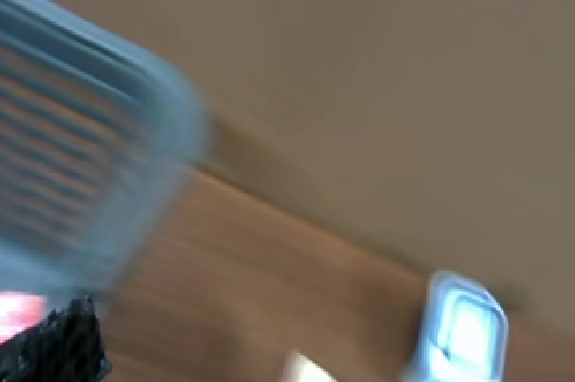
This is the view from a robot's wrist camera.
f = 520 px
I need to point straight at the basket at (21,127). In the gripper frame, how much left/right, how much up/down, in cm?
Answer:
left: 24.7 centimetres / down: 7.9 centimetres
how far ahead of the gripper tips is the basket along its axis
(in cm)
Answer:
28.5 centimetres
